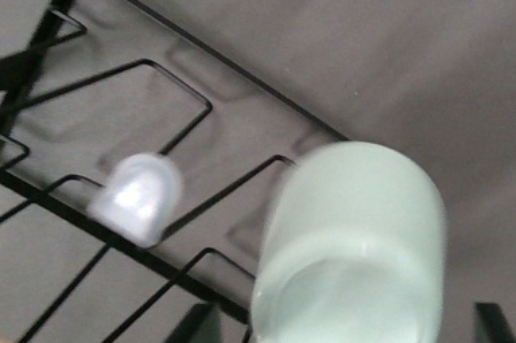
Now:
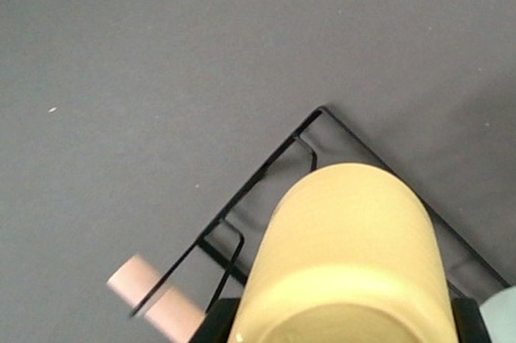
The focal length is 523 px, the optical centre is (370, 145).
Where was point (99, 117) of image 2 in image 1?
out of view
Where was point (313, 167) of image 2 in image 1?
[98, 52]
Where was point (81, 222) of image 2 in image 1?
out of view
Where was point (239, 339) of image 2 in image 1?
moved
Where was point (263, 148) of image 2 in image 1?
[30, 38]
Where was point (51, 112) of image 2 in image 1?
out of view
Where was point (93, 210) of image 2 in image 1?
out of view
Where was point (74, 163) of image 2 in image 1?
out of view
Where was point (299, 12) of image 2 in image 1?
out of view
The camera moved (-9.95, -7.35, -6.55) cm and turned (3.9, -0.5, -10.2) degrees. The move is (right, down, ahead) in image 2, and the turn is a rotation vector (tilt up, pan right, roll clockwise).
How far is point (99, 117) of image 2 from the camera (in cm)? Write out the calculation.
Match in image 1: out of view, so can't triangulate
Depth ≈ 35.3 cm
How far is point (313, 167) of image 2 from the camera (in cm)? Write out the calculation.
Match in image 1: (98, 52)
Lens distortion: small
Without the rotation = (98, 52) rotated by (-3.9, 0.5, 10.2) degrees = (124, 43)
Shift in x = 124 − 313 = -189 px
Pixels from centre = 124 − 370 = -246 px
Depth = (focal length × move right − pixels from centre × move ahead) / shift = (523 × (-9.95) − (-246) × (-6.55)) / (-189) = (-5203.85 − 1611.3) / (-189) = -6815.15 / (-189) = 36.1 cm
